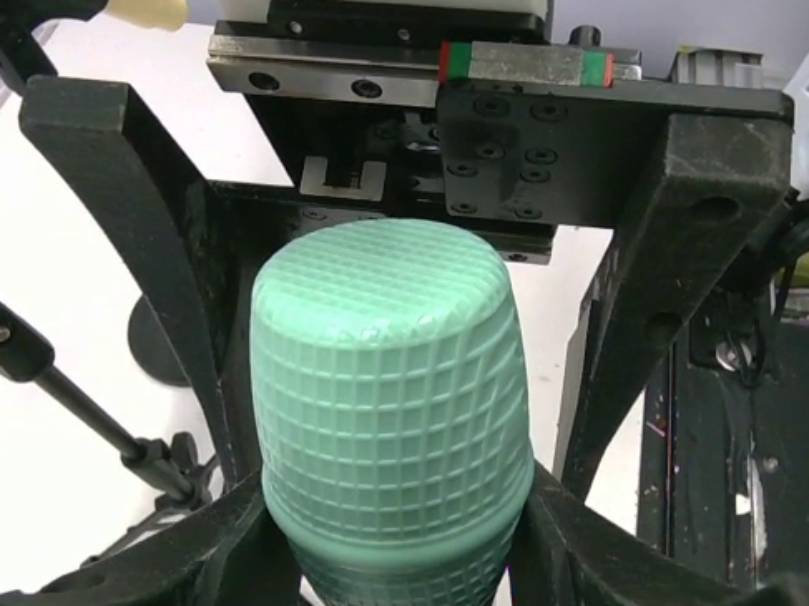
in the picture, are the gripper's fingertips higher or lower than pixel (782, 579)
higher

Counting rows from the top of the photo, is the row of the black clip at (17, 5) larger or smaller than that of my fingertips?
smaller

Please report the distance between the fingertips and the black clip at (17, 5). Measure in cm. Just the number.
31.4

